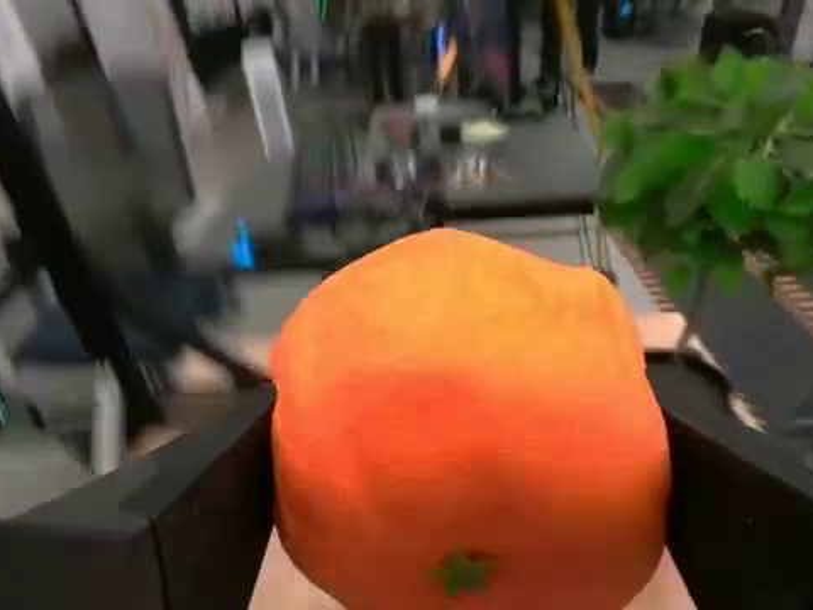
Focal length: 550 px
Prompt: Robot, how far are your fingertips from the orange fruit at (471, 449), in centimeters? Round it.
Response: 3cm

